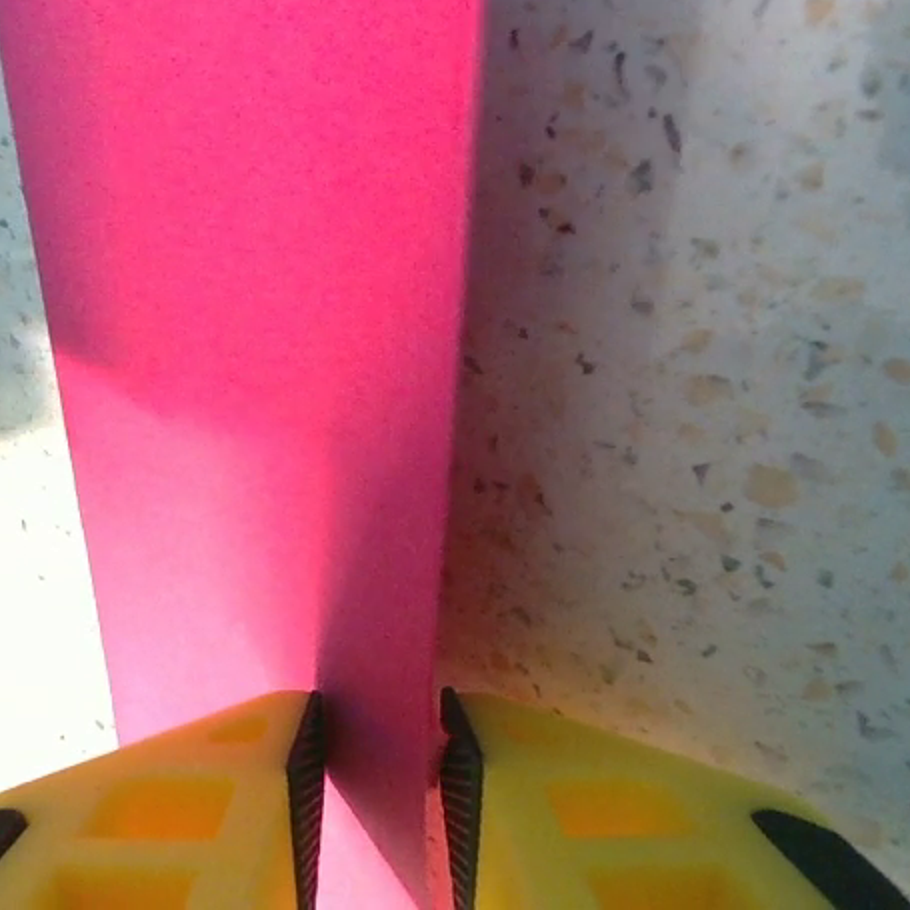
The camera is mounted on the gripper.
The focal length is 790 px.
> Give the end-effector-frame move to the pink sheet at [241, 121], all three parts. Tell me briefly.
It's 0.6 in left, 2.6 in up and 0.7 in forward.
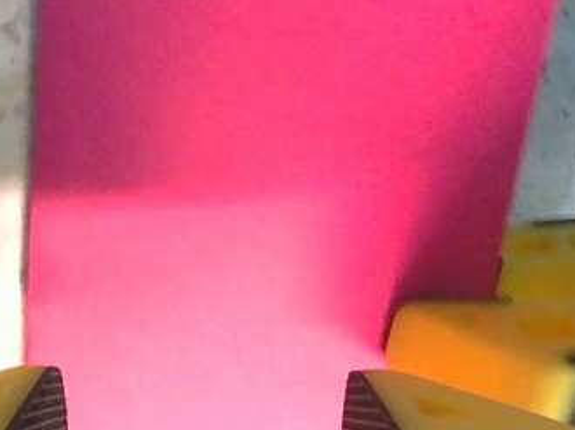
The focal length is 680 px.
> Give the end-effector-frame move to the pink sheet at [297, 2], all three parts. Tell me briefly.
It's 0.6 in right, 1.7 in up and 1.7 in forward.
